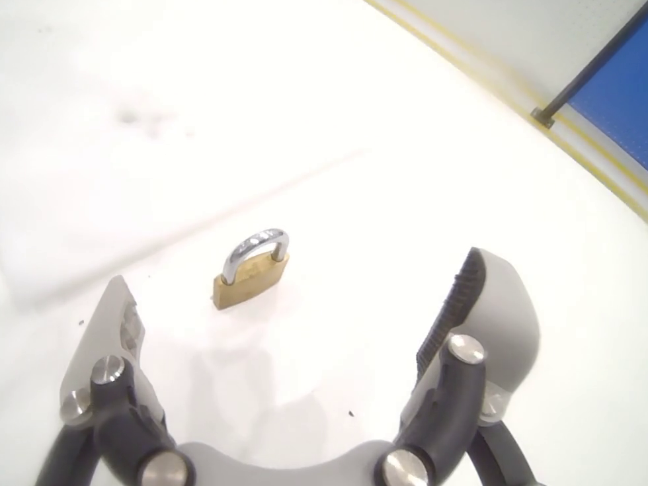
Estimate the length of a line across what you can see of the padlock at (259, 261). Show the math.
Real size ~ 5.0 cm
Endpoints: (212, 291), (288, 244)
Size in pixels = sqrt((288 - 212)**2 + (291 - 244)**2) = 89 px
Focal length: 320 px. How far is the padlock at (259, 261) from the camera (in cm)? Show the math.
Depth = focal length * real size / size in pixels = 320 * 5.0 / 89 = 18.0 cm
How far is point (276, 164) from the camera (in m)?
0.257
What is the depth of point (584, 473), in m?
0.195
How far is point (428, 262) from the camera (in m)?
0.249
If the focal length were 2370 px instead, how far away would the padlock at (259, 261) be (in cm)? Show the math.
Depth = focal length * real size / size in pixels = 2370 * 5.0 / 89 = 133.1 cm
